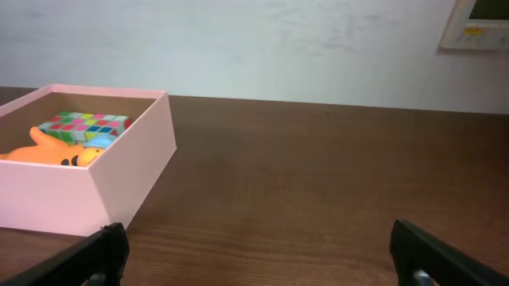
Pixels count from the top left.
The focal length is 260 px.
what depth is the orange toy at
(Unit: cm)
31.2

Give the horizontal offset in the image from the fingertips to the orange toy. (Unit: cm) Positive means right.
-24.6

